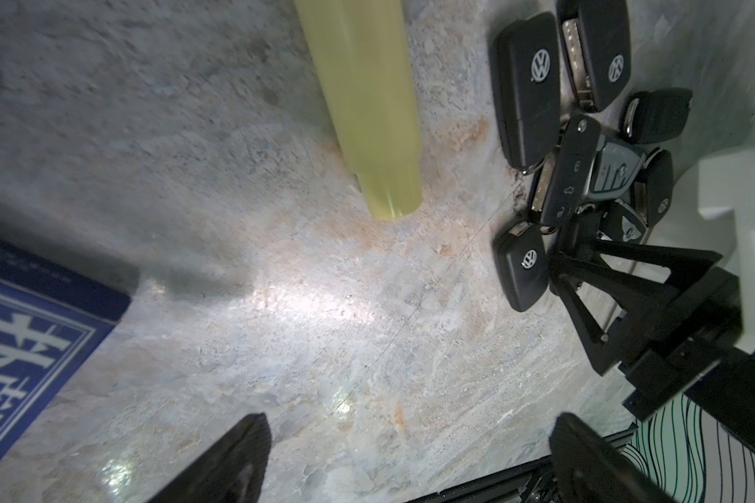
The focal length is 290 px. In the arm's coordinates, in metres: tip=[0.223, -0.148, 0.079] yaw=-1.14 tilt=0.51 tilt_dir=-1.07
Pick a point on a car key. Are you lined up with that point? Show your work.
Car key: at (658, 110)
Spot straight below the gripper: (341, 312)
Error right in the image ≈ 0.227 m
Error up in the image ≈ 0.090 m
Image right, in the arm's axes = (cos(yaw), sin(yaw)) = (cos(-1.14), sin(-1.14)) = (0.418, -0.909)
Image up, in the arm's axes = (-sin(yaw), cos(yaw)) = (0.909, 0.418)
Move = error right × image right + error up × image up = 0.227 × (0.418, -0.909) + 0.090 × (0.909, 0.418) = (0.177, -0.169) m
Target = tip + move = (0.223, -0.148) + (0.177, -0.169) = (0.400, -0.317) m
Distance to move = √(0.177² + (-0.169)²) = 0.245 m
Lined up (within 0.02 m)? 0.245 ≥ 0.02, so no
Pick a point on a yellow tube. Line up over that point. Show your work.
Yellow tube: at (354, 31)
Spot straight below the gripper: (341, 312)
Error right in the image ≈ 0.004 m
Error up in the image ≈ 0.107 m
Image right, in the arm's axes = (cos(yaw), sin(yaw)) = (cos(-1.14), sin(-1.14)) = (0.418, -0.909)
Image up, in the arm's axes = (-sin(yaw), cos(yaw)) = (0.909, 0.418)
Move = error right × image right + error up × image up = 0.004 × (0.418, -0.909) + 0.107 × (0.909, 0.418) = (0.099, 0.041) m
Target = tip + move = (0.223, -0.148) + (0.099, 0.041) = (0.322, -0.107) m
Distance to move = √(0.099² + 0.041²) = 0.107 m
Lined up before moving (within 0.02 m)? 0.107 ≥ 0.02, so no
